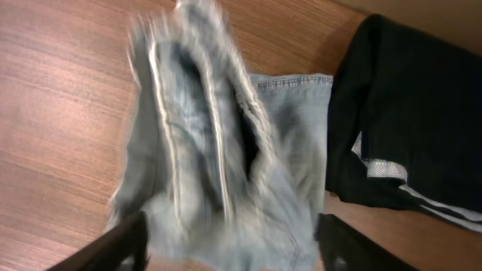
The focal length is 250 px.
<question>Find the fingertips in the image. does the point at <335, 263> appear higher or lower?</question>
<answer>lower</answer>
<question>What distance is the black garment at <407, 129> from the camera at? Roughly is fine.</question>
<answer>0.32m</answer>
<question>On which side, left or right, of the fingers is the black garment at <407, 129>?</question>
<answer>right</answer>
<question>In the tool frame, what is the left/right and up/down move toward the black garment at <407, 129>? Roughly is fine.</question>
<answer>right by 0.22m, down by 0.06m</answer>
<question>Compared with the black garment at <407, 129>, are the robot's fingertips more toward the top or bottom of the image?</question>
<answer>bottom</answer>
